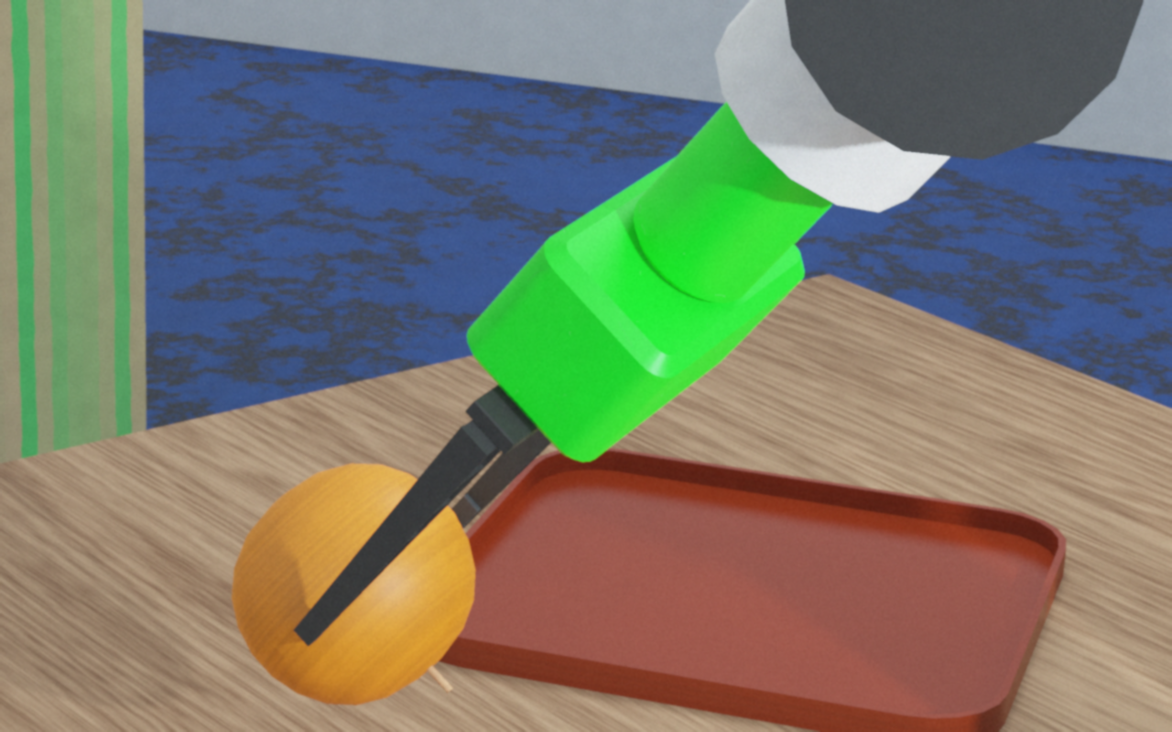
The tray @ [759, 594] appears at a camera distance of 1.2 meters.
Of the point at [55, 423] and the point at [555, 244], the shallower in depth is the point at [555, 244].
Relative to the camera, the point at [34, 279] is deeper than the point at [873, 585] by 1.3 meters.
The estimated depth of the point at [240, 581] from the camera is 1.0 meters.
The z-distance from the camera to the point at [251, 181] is 3.9 meters.
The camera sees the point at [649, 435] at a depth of 1.4 meters.
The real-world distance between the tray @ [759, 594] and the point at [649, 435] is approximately 0.2 meters.
